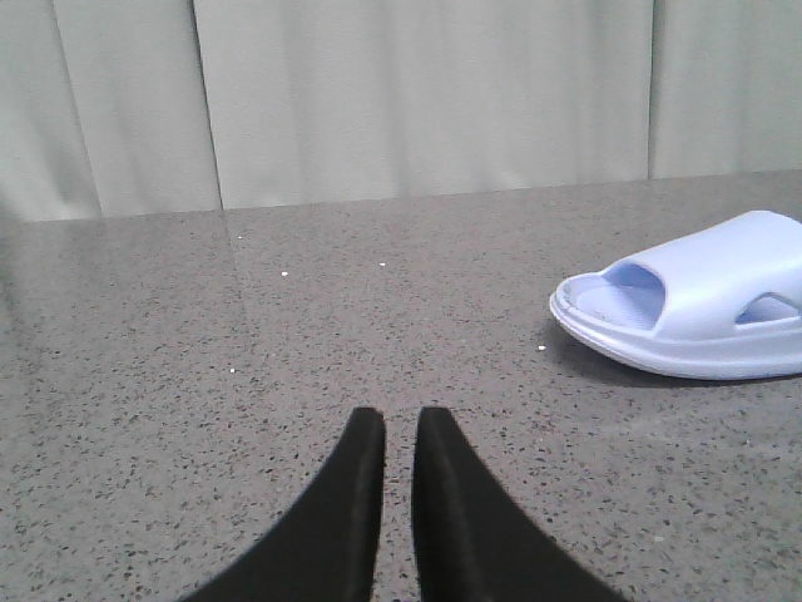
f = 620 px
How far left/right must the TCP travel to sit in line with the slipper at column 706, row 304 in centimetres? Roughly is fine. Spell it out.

Fourteen centimetres right

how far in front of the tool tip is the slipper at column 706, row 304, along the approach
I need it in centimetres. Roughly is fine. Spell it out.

Sixteen centimetres

